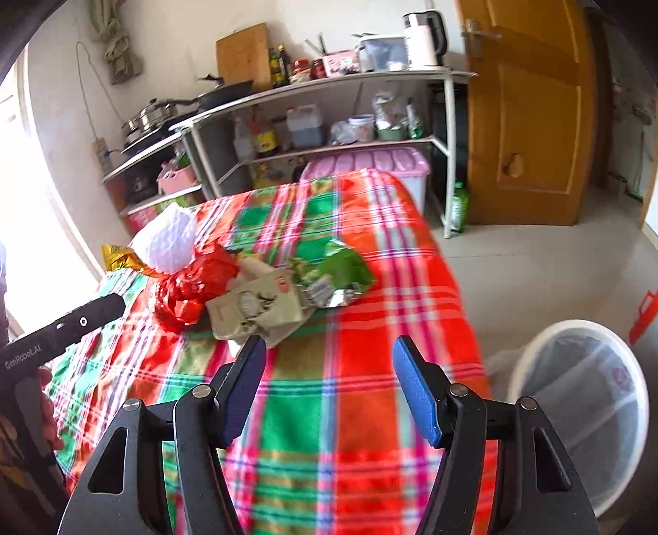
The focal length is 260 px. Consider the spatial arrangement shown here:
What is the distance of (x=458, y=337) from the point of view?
0.595 feet

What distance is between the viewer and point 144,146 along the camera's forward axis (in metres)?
0.883

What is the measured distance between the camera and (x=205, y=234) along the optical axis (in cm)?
38.9

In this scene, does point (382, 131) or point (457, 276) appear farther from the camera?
point (382, 131)

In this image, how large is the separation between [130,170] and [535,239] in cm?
219.5

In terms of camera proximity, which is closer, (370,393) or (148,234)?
(370,393)

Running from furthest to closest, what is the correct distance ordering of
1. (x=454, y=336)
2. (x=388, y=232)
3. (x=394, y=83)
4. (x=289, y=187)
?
(x=394, y=83) > (x=289, y=187) > (x=388, y=232) > (x=454, y=336)

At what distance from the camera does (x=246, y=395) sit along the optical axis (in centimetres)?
8.4

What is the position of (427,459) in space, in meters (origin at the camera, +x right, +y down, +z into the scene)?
(0.062, 0.119, 0.117)

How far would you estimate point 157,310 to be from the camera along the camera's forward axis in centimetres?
20.7

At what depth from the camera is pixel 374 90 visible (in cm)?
105.8

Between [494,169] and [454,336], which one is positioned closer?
[454,336]

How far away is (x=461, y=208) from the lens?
99.7 centimetres

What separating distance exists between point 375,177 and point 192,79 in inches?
55.59

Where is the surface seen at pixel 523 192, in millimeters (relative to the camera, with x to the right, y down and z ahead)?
(946, -377, 938)

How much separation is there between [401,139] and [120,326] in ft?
4.009

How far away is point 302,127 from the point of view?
1.083 m

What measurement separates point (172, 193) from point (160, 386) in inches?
44.93

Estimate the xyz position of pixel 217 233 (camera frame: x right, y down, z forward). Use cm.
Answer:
(-17.9, -5.6, 37.9)

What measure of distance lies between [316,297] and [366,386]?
0.080 metres

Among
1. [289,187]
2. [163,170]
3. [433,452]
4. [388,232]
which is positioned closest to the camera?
[433,452]

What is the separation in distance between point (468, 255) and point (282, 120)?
3.523 ft

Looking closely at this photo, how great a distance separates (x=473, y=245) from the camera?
39.82 inches
